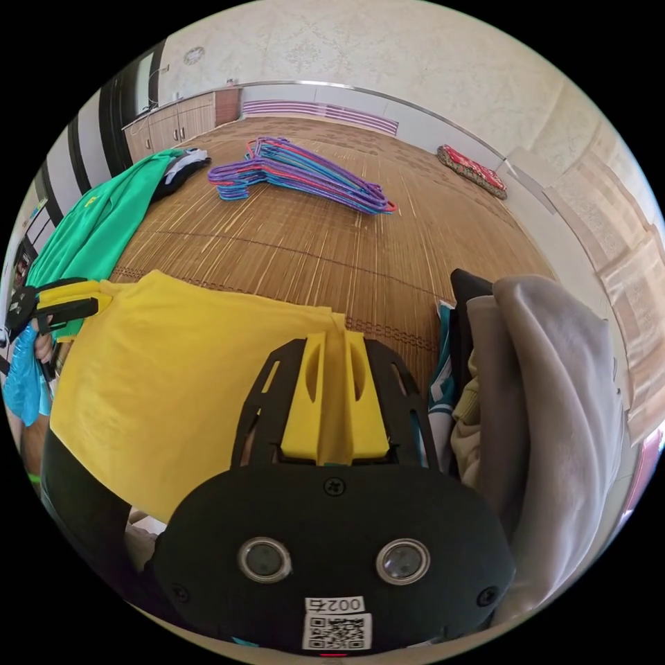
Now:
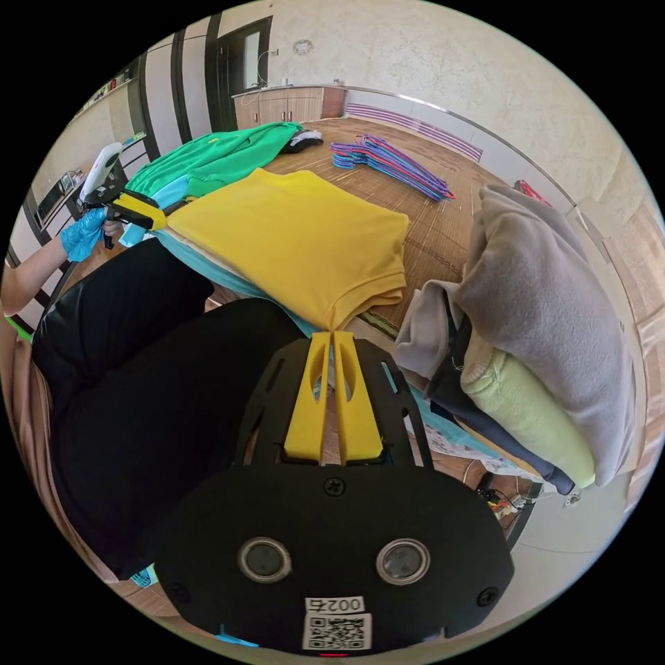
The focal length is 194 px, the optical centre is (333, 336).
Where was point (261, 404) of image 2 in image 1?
on the gripper
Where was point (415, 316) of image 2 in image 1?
hidden
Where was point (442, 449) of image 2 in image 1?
hidden
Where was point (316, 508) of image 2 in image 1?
on the gripper
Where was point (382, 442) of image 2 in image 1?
on the gripper
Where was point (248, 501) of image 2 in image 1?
on the gripper
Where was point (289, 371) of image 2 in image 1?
on the gripper
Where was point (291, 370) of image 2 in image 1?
on the gripper
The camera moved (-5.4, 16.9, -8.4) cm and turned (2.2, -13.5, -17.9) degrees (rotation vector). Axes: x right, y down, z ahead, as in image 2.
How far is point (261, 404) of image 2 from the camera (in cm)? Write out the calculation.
Match in image 1: it moves with the camera, so can't triangulate
Estimated depth: about 7.3 cm
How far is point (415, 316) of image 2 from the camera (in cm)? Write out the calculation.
Match in image 1: hidden, so can't triangulate
Estimated depth: about 19.4 cm
